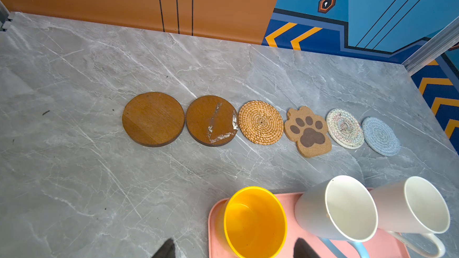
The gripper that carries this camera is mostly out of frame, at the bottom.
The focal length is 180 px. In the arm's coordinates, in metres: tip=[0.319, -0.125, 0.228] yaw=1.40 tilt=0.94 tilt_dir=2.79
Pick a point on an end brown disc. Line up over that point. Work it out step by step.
End brown disc: at (153, 118)
Where the gripper would land: (202, 245)
Error right in the image ≈ -0.106 m
Error up in the image ≈ 0.201 m
Image right, in the arm's axes = (cos(yaw), sin(yaw)) = (cos(1.40), sin(1.40)) = (0.170, 0.985)
Image up, in the arm's axes = (-sin(yaw), cos(yaw)) = (-0.985, 0.170)
Move = error right × image right + error up × image up = -0.106 × (0.170, 0.985) + 0.201 × (-0.985, 0.170) = (-0.216, -0.070) m
Goal = tip + move = (0.319, -0.125) + (-0.216, -0.070) = (0.103, -0.195) m
Length of the move = √((-0.216)² + (-0.070)²) = 0.227 m
Lined up already (within 0.02 m)? 0.227 ≥ 0.02, so no
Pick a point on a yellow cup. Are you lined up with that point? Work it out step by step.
Yellow cup: at (254, 226)
Where the gripper would land: (202, 245)
Error right in the image ≈ 0.083 m
Error up in the image ≈ 0.025 m
Image right, in the arm's axes = (cos(yaw), sin(yaw)) = (cos(1.40), sin(1.40)) = (0.170, 0.985)
Image up, in the arm's axes = (-sin(yaw), cos(yaw)) = (-0.985, 0.170)
Move = error right × image right + error up × image up = 0.083 × (0.170, 0.985) + 0.025 × (-0.985, 0.170) = (-0.011, 0.086) m
Goal = tip + move = (0.319, -0.125) + (-0.011, 0.086) = (0.308, -0.039) m
Length of the move = √((-0.011)² + 0.086²) = 0.087 m
Lined up (within 0.02 m)? 0.087 ≥ 0.02, so no
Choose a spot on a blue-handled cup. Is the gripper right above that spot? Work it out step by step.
Blue-handled cup: at (336, 210)
Where the gripper would land: (202, 245)
Error right in the image ≈ 0.221 m
Error up in the image ≈ 0.047 m
Image right, in the arm's axes = (cos(yaw), sin(yaw)) = (cos(1.40), sin(1.40)) = (0.170, 0.985)
Image up, in the arm's axes = (-sin(yaw), cos(yaw)) = (-0.985, 0.170)
Move = error right × image right + error up × image up = 0.221 × (0.170, 0.985) + 0.047 × (-0.985, 0.170) = (-0.009, 0.226) m
Goal = tip + move = (0.319, -0.125) + (-0.009, 0.226) = (0.310, 0.101) m
Length of the move = √((-0.009)² + 0.226²) = 0.226 m
Lined up (within 0.02 m)? 0.226 ≥ 0.02, so no
